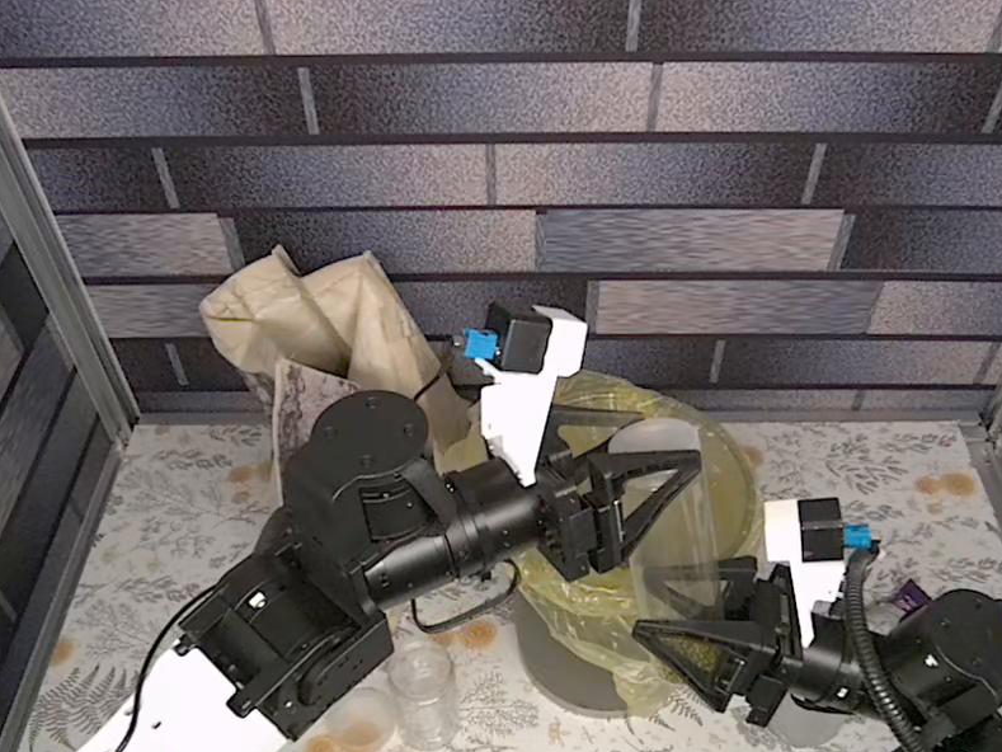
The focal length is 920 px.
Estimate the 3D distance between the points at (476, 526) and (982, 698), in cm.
30.7
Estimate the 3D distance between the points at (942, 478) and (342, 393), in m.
0.77
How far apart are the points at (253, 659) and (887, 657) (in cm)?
38.7
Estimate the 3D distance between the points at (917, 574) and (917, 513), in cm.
9.7
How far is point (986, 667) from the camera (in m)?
0.53
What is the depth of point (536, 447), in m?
0.49
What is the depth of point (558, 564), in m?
0.52
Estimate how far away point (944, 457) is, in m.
1.20
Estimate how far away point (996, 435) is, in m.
1.26
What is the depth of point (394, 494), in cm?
43.4
